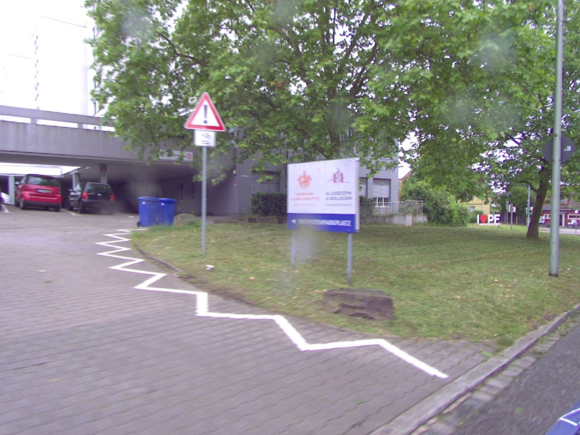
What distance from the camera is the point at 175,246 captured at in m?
9.13

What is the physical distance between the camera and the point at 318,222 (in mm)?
7349

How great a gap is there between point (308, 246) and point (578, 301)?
5.85m

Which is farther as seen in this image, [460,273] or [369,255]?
[369,255]

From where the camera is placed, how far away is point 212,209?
27.1 meters

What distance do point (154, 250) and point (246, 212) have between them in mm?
13095

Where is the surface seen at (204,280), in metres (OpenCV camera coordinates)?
(-1.43, 1.01, 6.61)

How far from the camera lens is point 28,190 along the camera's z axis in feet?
53.3

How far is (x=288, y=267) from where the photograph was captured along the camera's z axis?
7.59 m

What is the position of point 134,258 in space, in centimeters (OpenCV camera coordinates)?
(-322, 81, 803)

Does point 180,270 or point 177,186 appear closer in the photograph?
point 180,270

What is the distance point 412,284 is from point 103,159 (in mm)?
17790

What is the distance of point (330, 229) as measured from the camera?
7209 mm

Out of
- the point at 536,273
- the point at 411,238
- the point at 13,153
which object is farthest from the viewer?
the point at 13,153

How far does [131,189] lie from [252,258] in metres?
34.2

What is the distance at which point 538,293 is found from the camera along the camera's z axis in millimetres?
7250

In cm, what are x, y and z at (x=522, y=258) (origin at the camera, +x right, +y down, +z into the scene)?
(695, 119, 1287)

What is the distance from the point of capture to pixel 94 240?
9.66 metres

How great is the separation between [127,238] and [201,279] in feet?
15.8

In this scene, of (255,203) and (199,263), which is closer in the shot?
(199,263)

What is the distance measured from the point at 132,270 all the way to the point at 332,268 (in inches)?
149

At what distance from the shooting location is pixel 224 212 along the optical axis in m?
25.8

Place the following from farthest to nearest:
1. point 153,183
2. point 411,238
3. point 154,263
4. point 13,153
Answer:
point 153,183 > point 13,153 > point 411,238 > point 154,263
